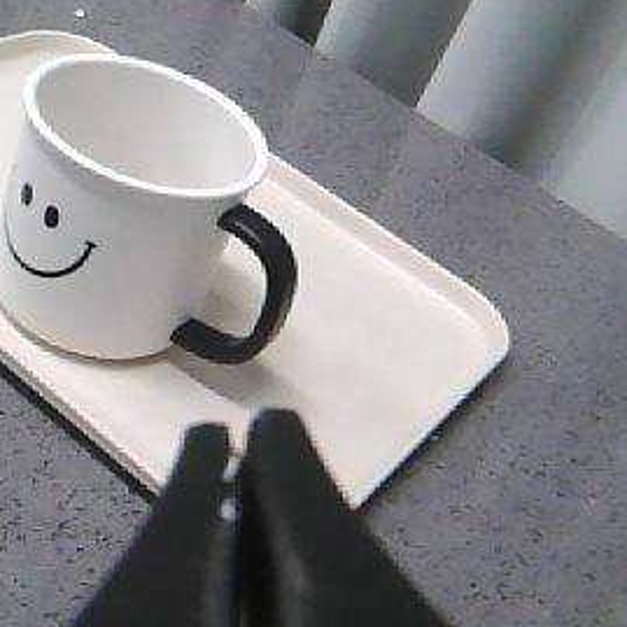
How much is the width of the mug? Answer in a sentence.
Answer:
The breadth of the mug is about 4.1 inches.
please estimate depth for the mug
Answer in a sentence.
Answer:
Measured from the camera, the mug is 16.2 inches away.
